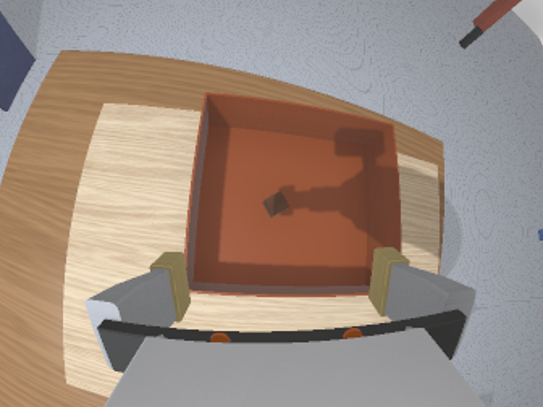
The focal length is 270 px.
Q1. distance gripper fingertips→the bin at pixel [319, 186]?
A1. Around 261 mm to the bin.

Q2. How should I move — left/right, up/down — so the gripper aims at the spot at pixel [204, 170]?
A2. Roughly 89 mm to the left and 36 mm up.

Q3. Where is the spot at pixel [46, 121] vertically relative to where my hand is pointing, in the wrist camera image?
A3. A correction of 128 mm up.

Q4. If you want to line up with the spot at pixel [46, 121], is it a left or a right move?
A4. That's left.

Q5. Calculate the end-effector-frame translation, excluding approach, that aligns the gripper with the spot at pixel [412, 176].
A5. 230 mm to the right and 27 mm up, then it's aligned.

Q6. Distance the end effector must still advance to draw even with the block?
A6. That'd be 212 mm.

